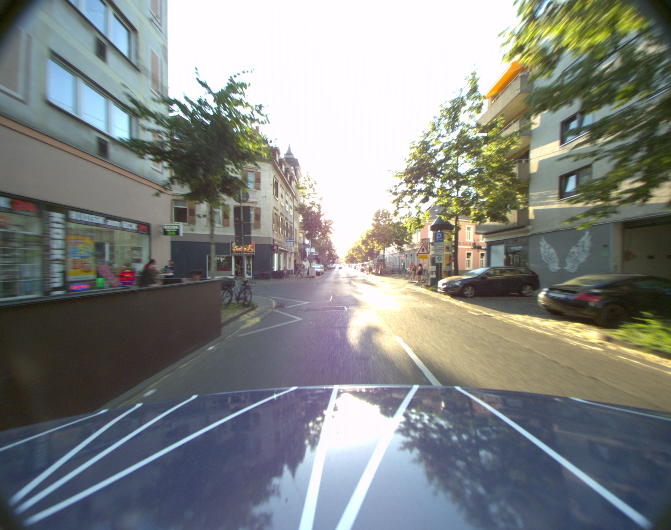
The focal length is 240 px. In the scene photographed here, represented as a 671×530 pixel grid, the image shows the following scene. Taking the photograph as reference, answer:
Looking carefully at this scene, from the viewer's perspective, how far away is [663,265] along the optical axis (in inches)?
424

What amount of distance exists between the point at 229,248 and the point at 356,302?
1670 centimetres

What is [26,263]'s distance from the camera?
213 inches

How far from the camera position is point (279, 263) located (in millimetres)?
27516

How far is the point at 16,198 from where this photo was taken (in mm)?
5085

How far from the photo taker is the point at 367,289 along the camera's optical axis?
15800mm

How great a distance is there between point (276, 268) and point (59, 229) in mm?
21203

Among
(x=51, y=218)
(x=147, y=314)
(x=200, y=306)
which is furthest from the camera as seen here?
(x=51, y=218)

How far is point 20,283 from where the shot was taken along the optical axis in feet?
17.9

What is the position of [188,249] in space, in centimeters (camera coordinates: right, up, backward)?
(-1328, 158, -2107)

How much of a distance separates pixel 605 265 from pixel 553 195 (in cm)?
488

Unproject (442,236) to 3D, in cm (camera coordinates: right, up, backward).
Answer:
(620, 179, -1379)

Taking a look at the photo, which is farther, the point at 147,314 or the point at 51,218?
the point at 51,218

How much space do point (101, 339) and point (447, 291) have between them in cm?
1197

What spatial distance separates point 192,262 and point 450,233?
70.6 feet

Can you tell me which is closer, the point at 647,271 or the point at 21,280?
the point at 21,280

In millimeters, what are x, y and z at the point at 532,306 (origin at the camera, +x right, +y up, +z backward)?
(7945, -1557, -9560)

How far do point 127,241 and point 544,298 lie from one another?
554 inches

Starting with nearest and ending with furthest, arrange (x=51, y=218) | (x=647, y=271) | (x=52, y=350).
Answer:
(x=52, y=350)
(x=51, y=218)
(x=647, y=271)

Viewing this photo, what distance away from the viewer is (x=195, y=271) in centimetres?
2134

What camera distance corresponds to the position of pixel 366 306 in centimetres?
950

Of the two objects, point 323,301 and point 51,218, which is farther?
point 323,301

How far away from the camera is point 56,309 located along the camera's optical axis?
5836 mm
